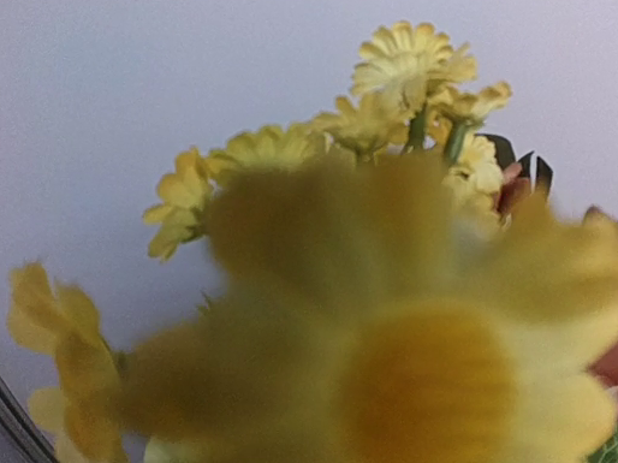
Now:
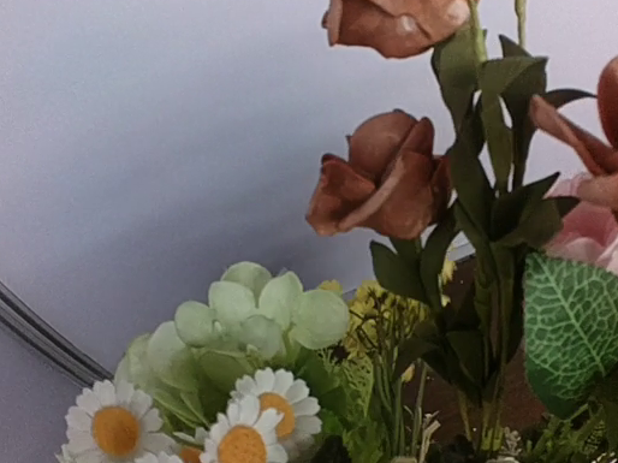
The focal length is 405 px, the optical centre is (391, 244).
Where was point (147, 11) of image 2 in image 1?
[180, 107]
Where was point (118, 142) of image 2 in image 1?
[125, 233]
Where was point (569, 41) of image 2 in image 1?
[581, 193]
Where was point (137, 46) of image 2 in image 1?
[163, 140]
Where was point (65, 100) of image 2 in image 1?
[83, 174]
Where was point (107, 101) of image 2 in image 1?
[123, 188]
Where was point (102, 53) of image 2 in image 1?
[129, 138]
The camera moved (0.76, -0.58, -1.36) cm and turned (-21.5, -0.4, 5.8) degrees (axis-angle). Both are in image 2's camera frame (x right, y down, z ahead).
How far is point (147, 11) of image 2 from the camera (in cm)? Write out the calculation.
Same point in image 1: (180, 107)
Lens distortion: too large to triangulate
Depth by eye ≈ 23.1 cm
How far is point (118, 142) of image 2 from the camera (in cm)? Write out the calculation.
Same point in image 1: (125, 233)
Lens distortion: too large to triangulate
Depth by eye ≈ 28.7 cm
